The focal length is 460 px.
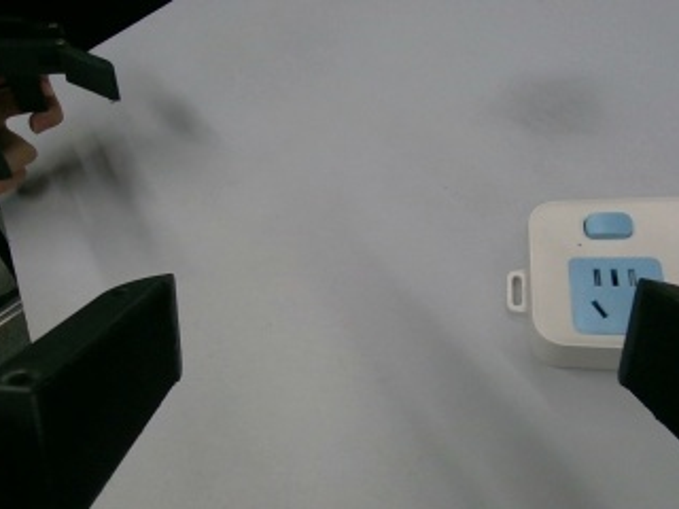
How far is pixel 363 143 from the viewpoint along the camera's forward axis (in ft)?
0.998

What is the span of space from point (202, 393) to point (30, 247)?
8.18 inches

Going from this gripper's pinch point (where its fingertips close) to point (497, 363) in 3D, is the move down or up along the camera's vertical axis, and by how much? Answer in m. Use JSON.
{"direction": "down", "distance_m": 0.043}

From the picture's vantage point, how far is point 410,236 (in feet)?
0.839

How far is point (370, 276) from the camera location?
25.0 cm

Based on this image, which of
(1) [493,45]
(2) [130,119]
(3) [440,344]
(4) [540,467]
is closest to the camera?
(4) [540,467]

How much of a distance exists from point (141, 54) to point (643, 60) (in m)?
0.430

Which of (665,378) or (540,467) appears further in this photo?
(540,467)

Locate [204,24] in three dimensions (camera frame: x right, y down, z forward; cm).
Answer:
(-13.1, -22.5, 45.2)

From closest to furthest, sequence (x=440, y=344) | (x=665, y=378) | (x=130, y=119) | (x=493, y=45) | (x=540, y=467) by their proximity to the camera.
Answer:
(x=665, y=378), (x=540, y=467), (x=440, y=344), (x=493, y=45), (x=130, y=119)

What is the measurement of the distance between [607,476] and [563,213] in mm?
108

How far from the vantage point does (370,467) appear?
0.658ft

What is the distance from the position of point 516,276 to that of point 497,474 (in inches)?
3.52

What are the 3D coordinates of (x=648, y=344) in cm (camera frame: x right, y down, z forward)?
(5.7, 1.7, 8.4)

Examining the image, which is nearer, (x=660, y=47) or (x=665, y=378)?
(x=665, y=378)

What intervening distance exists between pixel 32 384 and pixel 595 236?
202 millimetres

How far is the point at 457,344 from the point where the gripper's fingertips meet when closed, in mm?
119

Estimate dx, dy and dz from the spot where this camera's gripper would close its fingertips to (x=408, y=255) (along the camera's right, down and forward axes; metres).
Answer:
(0.026, -0.006, 0.138)

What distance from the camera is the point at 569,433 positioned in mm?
184

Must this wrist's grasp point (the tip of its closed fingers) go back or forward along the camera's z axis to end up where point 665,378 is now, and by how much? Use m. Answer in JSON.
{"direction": "back", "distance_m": 0.032}

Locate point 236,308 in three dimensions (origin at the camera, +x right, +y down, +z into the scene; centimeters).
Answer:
(-5.9, 3.1, 26.6)

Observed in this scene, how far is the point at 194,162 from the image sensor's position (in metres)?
0.347

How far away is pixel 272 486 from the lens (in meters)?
0.209

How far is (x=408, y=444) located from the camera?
20.1 cm

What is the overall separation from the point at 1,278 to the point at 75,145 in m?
1.166

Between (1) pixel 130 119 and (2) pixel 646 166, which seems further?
(1) pixel 130 119

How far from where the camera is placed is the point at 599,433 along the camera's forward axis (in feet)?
0.592
